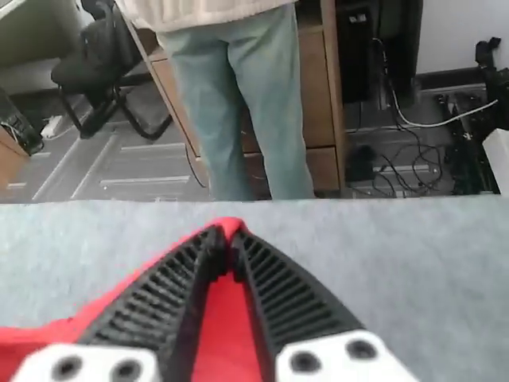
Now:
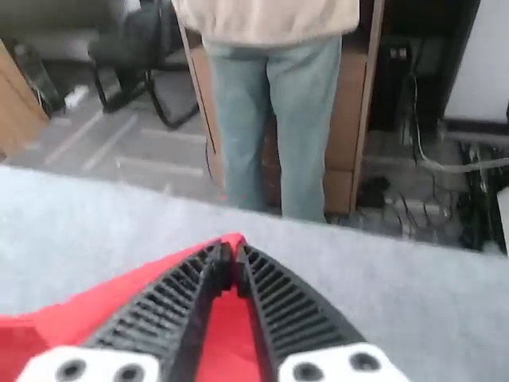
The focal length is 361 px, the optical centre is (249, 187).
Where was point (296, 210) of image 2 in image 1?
[286, 195]
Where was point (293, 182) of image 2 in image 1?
[277, 168]
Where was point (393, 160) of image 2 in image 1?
[374, 128]
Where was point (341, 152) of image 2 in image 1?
[320, 129]
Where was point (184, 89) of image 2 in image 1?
[156, 99]
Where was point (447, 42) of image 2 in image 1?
[404, 1]
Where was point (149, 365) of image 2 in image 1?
on the gripper
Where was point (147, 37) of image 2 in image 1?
[108, 53]
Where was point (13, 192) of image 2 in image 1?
out of view
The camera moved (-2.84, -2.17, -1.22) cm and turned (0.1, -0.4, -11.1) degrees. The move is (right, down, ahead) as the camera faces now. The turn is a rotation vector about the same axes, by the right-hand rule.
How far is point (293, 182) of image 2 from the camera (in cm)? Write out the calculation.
In image 1: (277, 168)
Lens distortion: small
Without the rotation = (277, 168) rotated by (-0.1, 0.4, 11.1) degrees = (283, 175)
Parallax in x = 283 - 293 = -10 px
Pixels from centre = 283 - 249 = 34 px
Depth = (focal length × move right - pixels from centre × move ahead) / parallax = (361 × (-2.84) - 34 × (-1.22)) / (-10) = (-1025.24 - (-41.48)) / (-10) = -983.76 / (-10) = 98.4 cm
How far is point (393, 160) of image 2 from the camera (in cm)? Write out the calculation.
In image 1: (374, 128)
Lens distortion: small
Without the rotation = (374, 128) rotated by (-0.1, 0.4, 11.1) degrees = (386, 154)
Parallax in x = 386 - 393 = -7 px, too small to triangulate
Depth ≈ 135.4 cm
